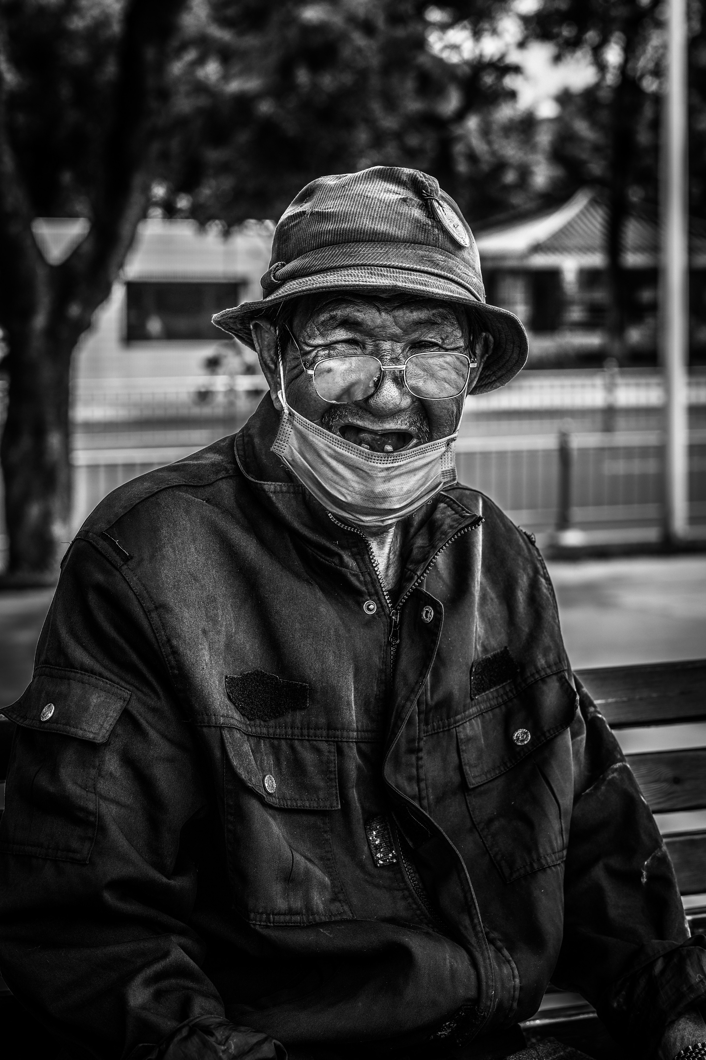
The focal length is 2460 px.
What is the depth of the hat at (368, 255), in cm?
208.0
